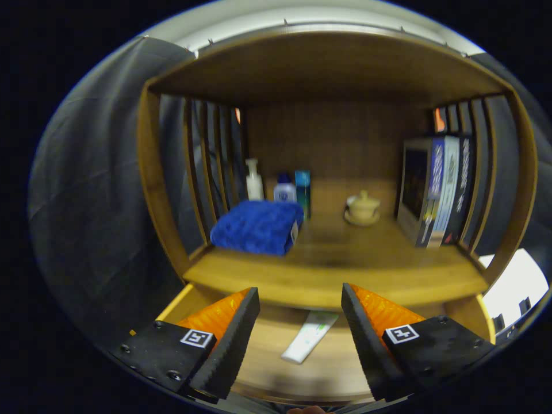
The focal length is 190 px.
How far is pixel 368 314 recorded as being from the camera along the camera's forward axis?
8.6cm

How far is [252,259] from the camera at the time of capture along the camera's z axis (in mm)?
373

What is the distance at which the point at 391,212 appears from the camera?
535 millimetres

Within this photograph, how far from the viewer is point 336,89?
1.212 feet

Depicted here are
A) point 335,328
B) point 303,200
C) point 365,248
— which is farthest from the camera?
point 303,200

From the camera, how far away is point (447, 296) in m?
0.165

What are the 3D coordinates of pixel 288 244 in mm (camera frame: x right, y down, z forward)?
(25, 90, 391)

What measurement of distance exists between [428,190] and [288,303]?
35.7cm

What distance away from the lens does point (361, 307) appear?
9.3 cm

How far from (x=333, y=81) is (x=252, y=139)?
353mm

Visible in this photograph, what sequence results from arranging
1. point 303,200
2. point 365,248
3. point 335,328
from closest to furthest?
point 335,328, point 365,248, point 303,200

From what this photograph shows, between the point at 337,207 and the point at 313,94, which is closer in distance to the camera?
the point at 313,94

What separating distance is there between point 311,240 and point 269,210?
133 millimetres

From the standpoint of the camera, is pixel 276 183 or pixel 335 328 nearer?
pixel 335 328

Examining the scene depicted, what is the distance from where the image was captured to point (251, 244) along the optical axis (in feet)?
1.296

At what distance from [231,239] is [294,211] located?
0.166 metres

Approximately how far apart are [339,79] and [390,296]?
48.6 centimetres

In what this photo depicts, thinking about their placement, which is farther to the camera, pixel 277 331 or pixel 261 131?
pixel 261 131

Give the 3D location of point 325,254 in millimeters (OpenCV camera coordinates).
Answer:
(100, 111, 362)

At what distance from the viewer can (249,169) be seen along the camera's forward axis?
1.908ft

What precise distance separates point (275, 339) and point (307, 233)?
29.8 cm

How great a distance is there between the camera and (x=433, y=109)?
1.074ft

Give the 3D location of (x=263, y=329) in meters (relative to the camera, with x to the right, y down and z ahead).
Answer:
(-0.031, 0.251, 0.270)
